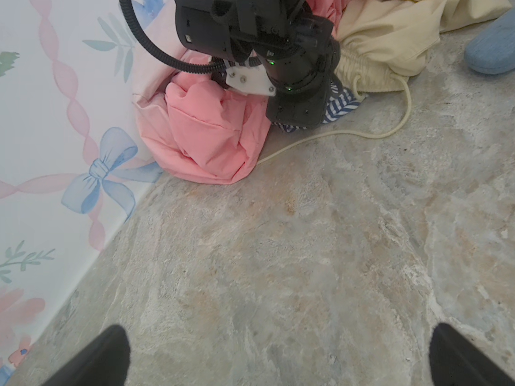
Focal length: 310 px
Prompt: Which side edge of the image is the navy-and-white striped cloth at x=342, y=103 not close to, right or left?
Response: left

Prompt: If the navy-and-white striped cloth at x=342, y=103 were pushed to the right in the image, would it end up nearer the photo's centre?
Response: no

